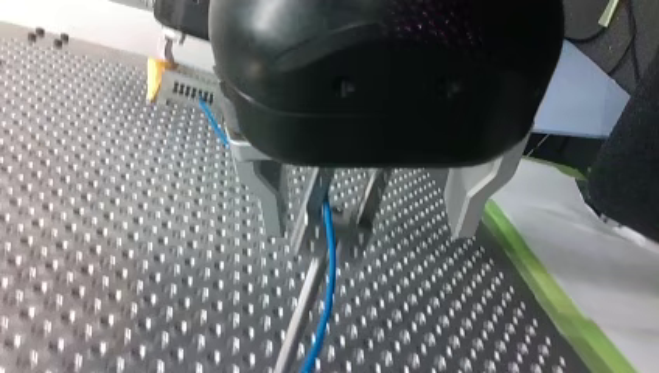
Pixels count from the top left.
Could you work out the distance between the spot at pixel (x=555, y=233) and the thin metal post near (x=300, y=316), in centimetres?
The vector from the spot at pixel (x=555, y=233) to the thin metal post near (x=300, y=316) has a length of 46 cm.

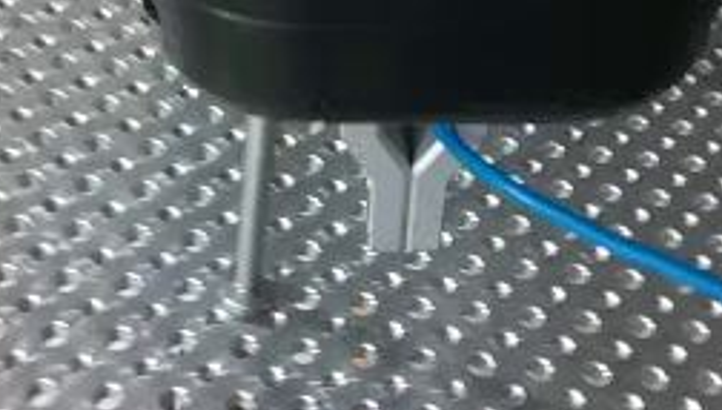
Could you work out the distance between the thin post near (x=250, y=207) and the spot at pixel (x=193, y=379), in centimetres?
The vector from the thin post near (x=250, y=207) to the spot at pixel (x=193, y=379) has a length of 6 cm.

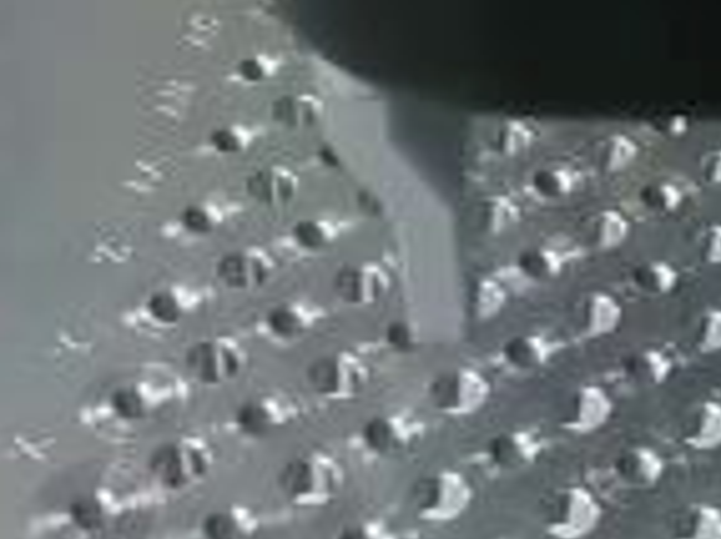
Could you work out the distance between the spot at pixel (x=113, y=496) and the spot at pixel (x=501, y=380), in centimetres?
The vector from the spot at pixel (x=113, y=496) to the spot at pixel (x=501, y=380) has a length of 6 cm.

